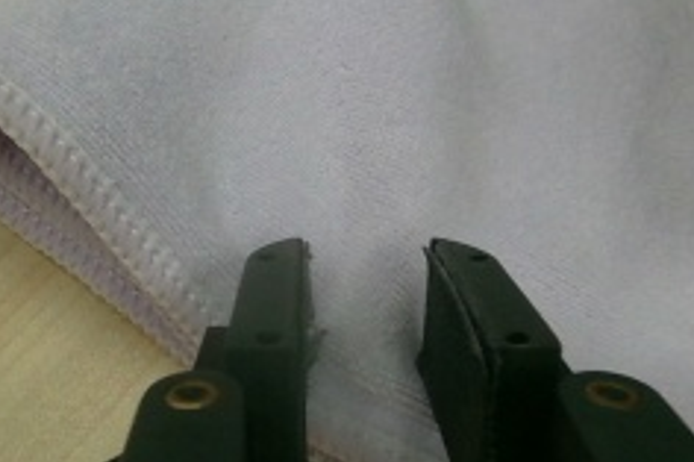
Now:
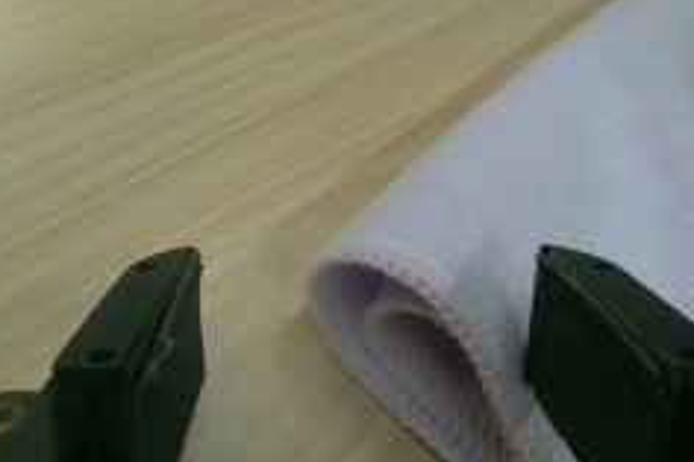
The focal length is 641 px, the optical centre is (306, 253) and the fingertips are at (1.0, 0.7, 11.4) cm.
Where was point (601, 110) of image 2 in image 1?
out of view
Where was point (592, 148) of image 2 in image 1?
out of view
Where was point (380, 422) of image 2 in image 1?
[16, 252]
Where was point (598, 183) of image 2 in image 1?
out of view
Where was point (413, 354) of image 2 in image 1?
[32, 172]
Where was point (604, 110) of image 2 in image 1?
out of view
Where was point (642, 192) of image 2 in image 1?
out of view
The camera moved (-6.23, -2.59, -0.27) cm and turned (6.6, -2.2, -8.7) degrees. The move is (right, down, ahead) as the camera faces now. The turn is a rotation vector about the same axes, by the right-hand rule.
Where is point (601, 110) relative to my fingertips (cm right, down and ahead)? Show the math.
Same point in image 1: out of view, so can't triangulate
Estimated depth ≈ 15.9 cm
Right of the camera = (x − centre x) × depth ÷ focal length = (601 − 306) × 15.9 ÷ 641 = 7.3 cm
Down from the camera = (y − centre y) × depth ÷ focal length = (110 − 253) × 15.9 ÷ 641 = -3.5 cm
Offset = (right, down, depth) − fingertips = (7.3, -3.5, 15.9) − (1.0, 0.7, 11.4) = (6.3, -4.2, 4.5) cm
Between the fingers? no
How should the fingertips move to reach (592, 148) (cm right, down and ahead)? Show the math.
Same point in image 1: out of view, so can't triangulate
Estimated depth ≈ 14.7 cm
Right of the camera = (x − centre x) × depth ÷ focal length = (592 − 306) × 14.7 ÷ 641 = 6.6 cm
Down from the camera = (y − centre y) × depth ÷ focal length = (148 − 253) × 14.7 ÷ 641 = -2.4 cm
Offset = (right, down, depth) − fingertips = (6.6, -2.4, 14.7) − (1.0, 0.7, 11.4) = (5.6, -3.1, 3.3) cm
Between the fingers? no
